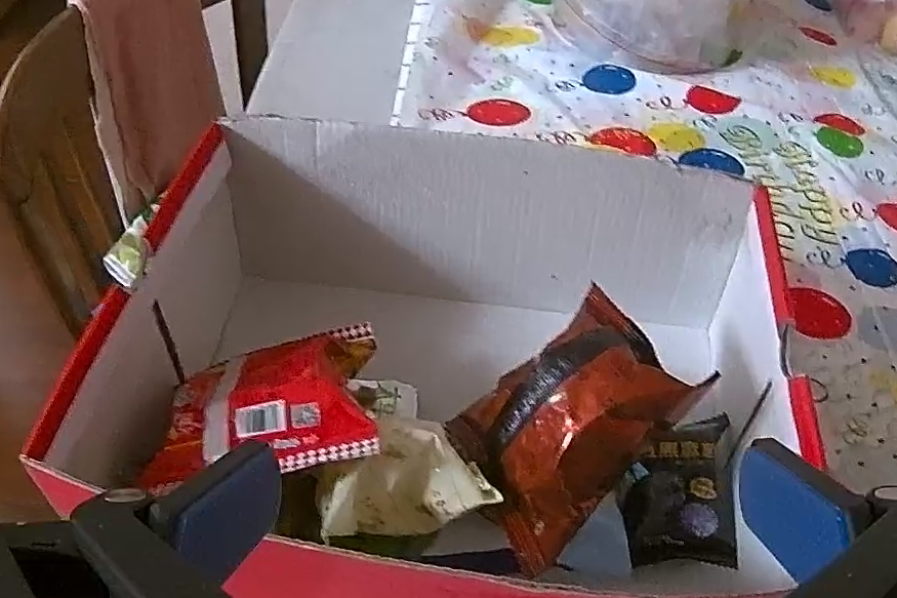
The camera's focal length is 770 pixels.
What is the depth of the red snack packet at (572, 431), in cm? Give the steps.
Actual span ~ 6.1 cm
Edge pixels: (507, 373), (621, 475)
Apparent span = sqrt((621 - 507)**2 + (475 - 373)**2) = 153 px
Depth = focal length * actual span / apparent span = 770 * 6.1 / 153 = 30.7 cm
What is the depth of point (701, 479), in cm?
33.4
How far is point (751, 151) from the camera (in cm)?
58.3
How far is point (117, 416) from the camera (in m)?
0.284
